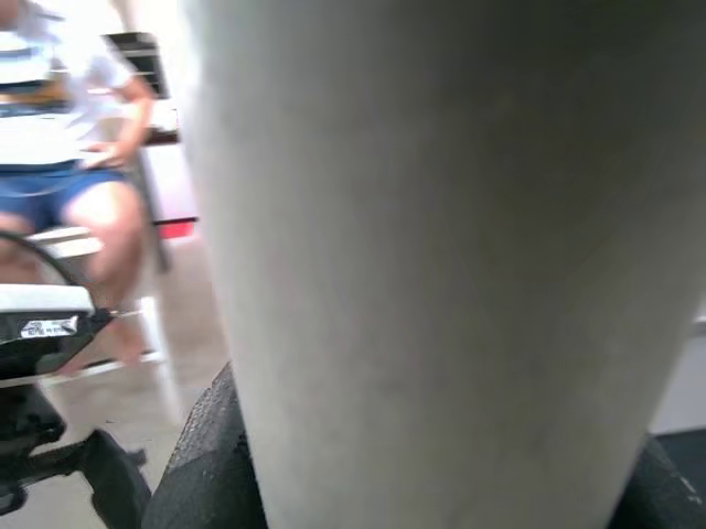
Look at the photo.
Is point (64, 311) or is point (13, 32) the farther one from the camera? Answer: point (13, 32)
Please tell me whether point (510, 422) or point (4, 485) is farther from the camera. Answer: point (4, 485)
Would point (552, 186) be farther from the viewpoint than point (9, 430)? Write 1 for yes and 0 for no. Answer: 0
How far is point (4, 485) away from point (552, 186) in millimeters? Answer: 270
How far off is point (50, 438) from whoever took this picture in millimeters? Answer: 211
